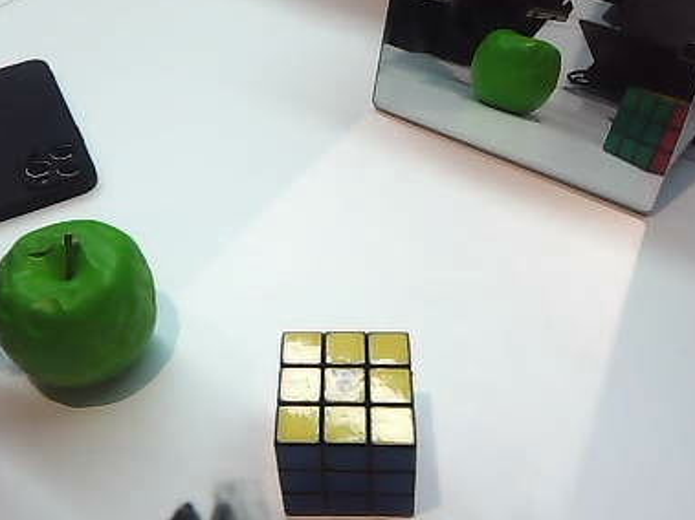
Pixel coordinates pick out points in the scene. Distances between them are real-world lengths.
The distance from the spot at (230,26) to the spot at (79,70) is 12.7 centimeters.
As the crow flies, the spot at (541,323) to the spot at (336,378) is 14.4 centimeters.
In the comparison between the spot at (79,70) and the spot at (422,19), the closer to the camera is the spot at (422,19).
